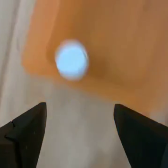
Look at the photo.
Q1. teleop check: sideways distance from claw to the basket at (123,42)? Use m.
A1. Something like 0.072 m to the right.

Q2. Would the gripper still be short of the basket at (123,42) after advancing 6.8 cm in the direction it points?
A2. Yes.

